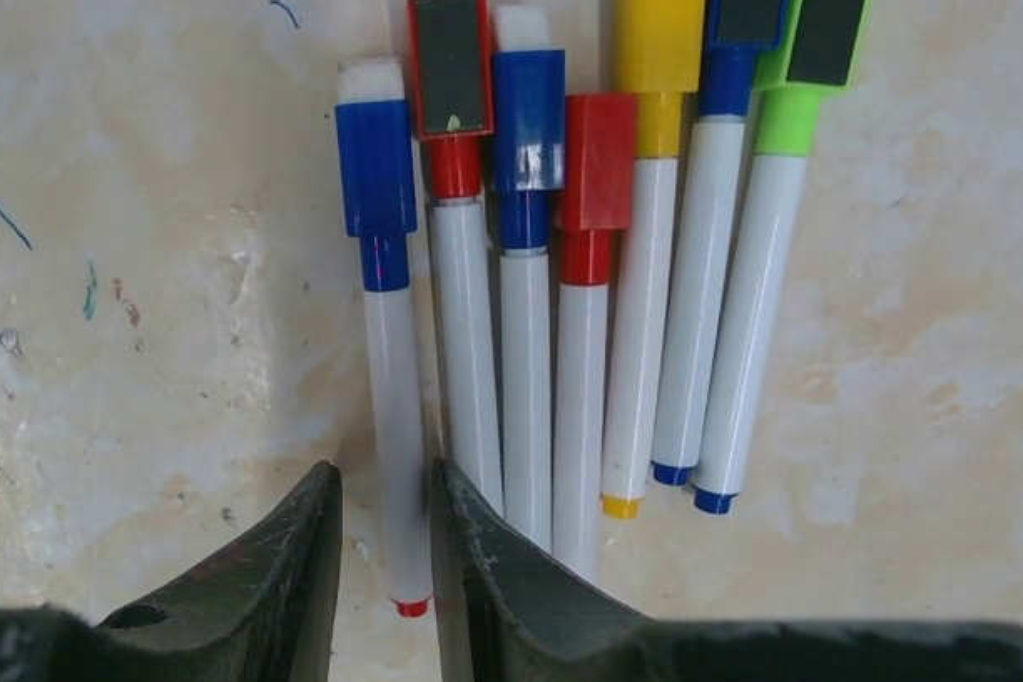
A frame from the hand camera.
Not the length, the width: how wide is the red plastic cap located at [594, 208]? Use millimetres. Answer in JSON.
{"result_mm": 12}
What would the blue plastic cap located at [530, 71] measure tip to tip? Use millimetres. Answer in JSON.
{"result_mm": 23}
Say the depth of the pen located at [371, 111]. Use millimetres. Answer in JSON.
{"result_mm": 123}
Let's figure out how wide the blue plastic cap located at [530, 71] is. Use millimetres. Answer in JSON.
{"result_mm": 12}
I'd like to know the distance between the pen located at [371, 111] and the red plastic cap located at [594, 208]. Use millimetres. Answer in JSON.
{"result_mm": 43}
